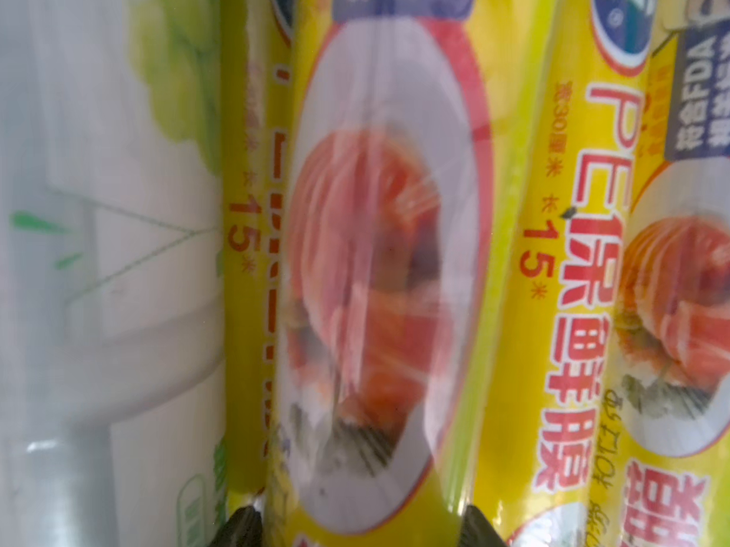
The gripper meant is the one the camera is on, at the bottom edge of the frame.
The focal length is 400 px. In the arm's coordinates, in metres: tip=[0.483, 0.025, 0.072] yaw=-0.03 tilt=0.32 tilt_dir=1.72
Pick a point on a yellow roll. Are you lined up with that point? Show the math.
Yellow roll: at (370, 275)
Going straight down, the gripper lands at: (352, 531)
Error right in the image ≈ 0.004 m
Error up in the image ≈ 0.060 m
Image right, in the arm's axes = (cos(yaw), sin(yaw)) = (cos(-0.03), sin(-0.03)) = (1.000, -0.030)
Image up, in the arm's axes = (-sin(yaw), cos(yaw)) = (0.030, 1.000)
Move = error right × image right + error up × image up = 0.004 × (1.000, -0.030) + 0.060 × (0.030, 1.000) = (0.006, 0.060) m
Target = tip + move = (0.483, 0.025) + (0.006, 0.060) = (0.489, 0.085) m
Length of the move = √(0.006² + 0.060²) = 0.060 m
Lined up (within 0.02 m)? 0.060 ≥ 0.02, so no
